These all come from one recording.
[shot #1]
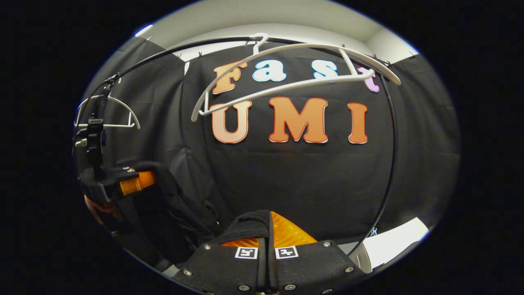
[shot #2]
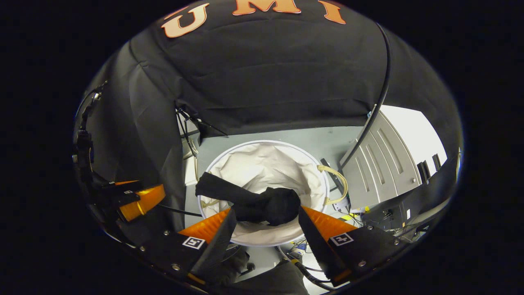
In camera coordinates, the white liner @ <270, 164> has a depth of 53 cm.
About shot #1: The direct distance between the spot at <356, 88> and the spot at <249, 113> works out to 83 cm.
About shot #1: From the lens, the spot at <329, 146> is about 75 cm away.
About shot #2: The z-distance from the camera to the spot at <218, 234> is 9 cm.
